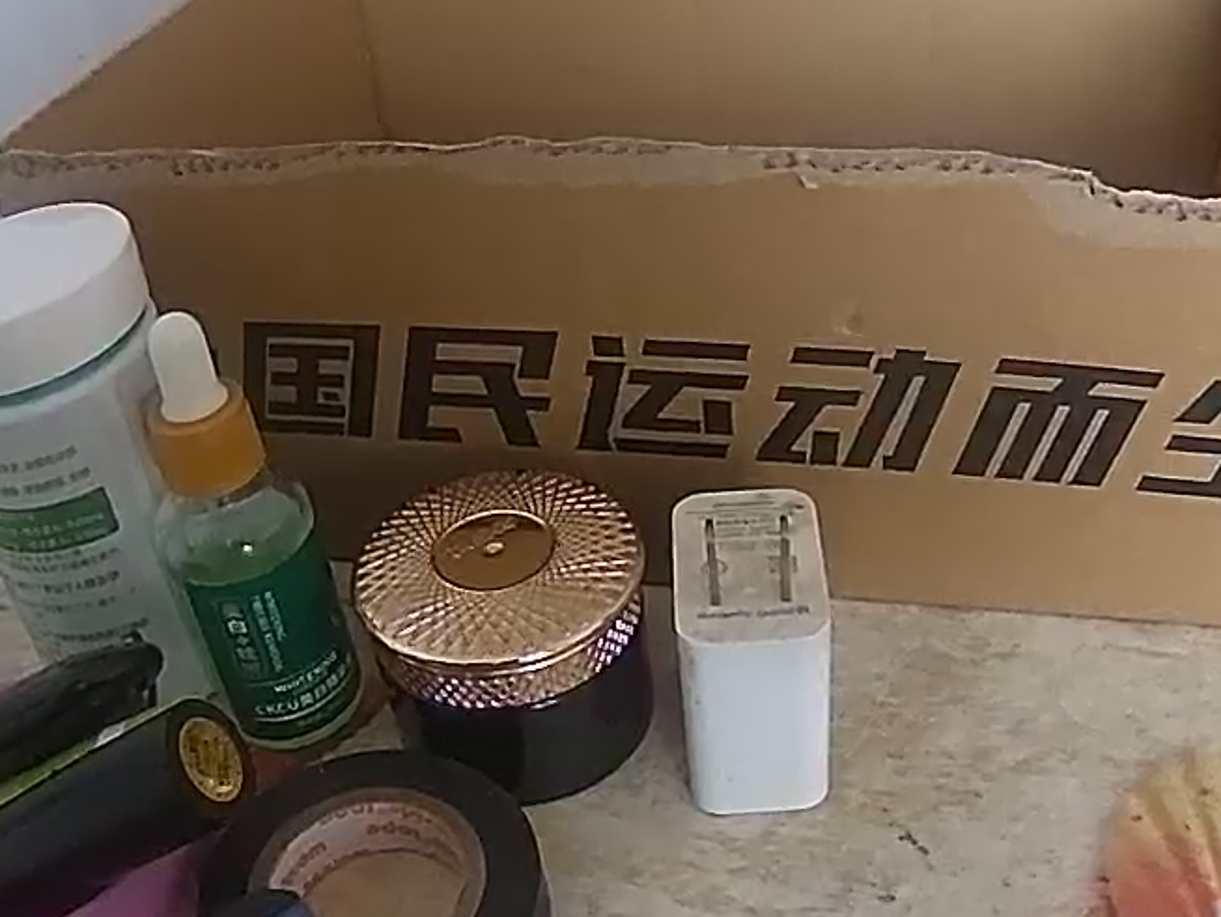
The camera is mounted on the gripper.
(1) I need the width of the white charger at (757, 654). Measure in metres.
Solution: I'd put it at 0.027m.
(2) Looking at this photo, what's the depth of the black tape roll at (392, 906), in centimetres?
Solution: 25.3cm or so.
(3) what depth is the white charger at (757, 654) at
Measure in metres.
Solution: It's 0.242m away.
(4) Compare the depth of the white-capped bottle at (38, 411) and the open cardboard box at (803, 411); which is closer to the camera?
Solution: The white-capped bottle is closest.
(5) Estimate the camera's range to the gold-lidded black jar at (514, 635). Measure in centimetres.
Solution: The gold-lidded black jar at (514, 635) sits about 24.7cm away.
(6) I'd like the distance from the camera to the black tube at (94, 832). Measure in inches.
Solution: The depth is 8.8in.
